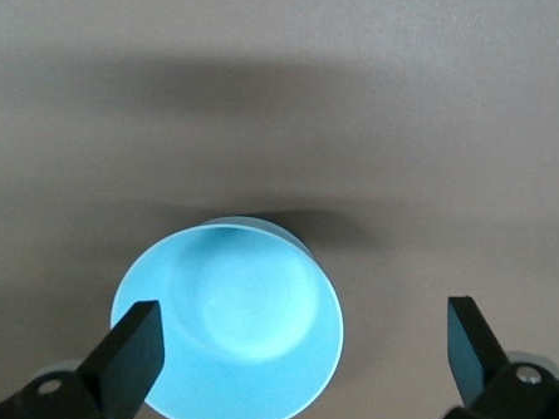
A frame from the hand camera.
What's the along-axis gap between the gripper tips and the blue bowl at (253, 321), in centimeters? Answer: 12.9 centimeters
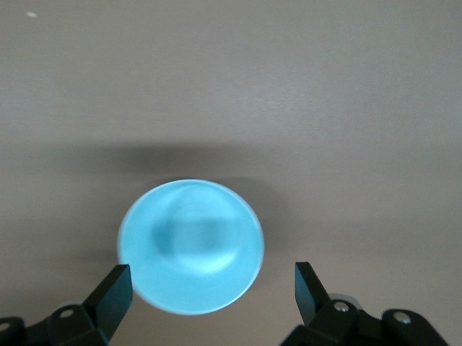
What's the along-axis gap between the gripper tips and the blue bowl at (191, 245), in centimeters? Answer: 11.8 centimeters
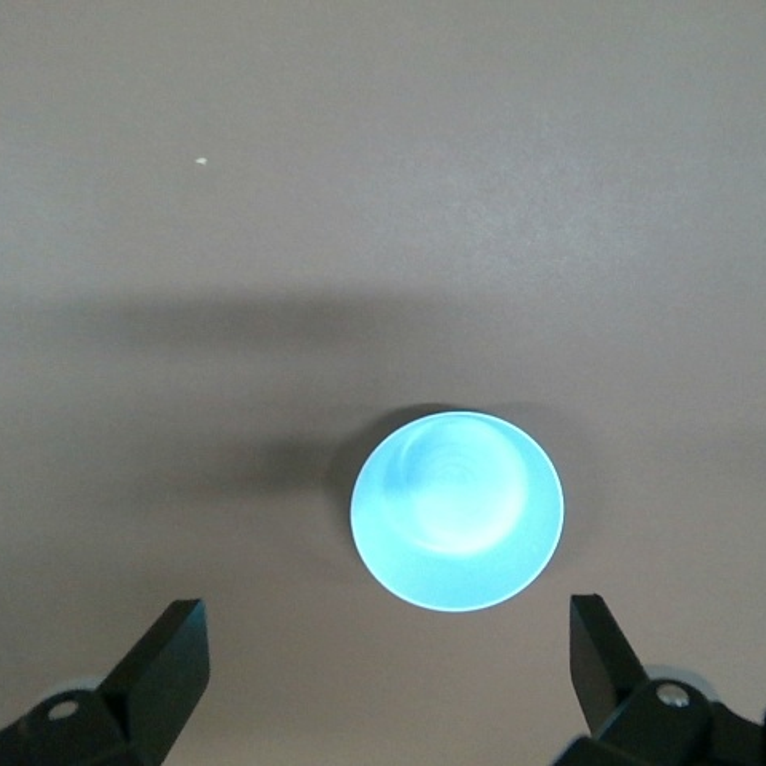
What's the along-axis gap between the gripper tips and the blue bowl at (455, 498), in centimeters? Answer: 22.3 centimeters
